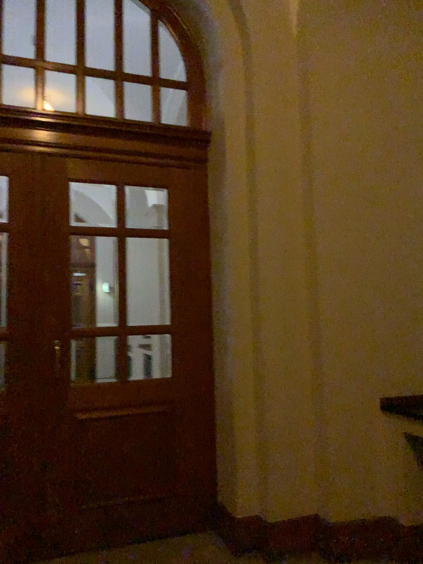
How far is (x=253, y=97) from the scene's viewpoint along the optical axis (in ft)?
10.6

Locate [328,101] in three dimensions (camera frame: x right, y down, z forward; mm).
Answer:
(796, -1180, 3172)

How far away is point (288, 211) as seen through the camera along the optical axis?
10.3 ft

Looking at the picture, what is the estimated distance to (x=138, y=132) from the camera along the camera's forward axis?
10.9 ft

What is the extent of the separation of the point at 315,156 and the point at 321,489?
2.13m

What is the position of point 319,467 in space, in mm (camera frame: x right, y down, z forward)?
(688, 1209, 2965)

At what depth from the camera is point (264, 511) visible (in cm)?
298

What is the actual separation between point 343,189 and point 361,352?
1.08 metres

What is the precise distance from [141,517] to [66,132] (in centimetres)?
266

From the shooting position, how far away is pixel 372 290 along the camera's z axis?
3.10 metres

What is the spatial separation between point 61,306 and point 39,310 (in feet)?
0.46

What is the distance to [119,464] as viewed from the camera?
316 cm

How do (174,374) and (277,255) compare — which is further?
(174,374)

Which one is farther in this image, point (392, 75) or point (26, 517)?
point (392, 75)

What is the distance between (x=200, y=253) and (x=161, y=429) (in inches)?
50.3

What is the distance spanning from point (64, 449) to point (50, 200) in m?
1.64

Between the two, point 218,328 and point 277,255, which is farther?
point 218,328

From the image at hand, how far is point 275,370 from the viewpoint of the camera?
3.04m

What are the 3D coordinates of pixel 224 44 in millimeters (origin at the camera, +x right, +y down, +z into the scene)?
(97, -1596, 3229)

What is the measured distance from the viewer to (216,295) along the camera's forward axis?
11.0 ft

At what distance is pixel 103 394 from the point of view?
3172 millimetres
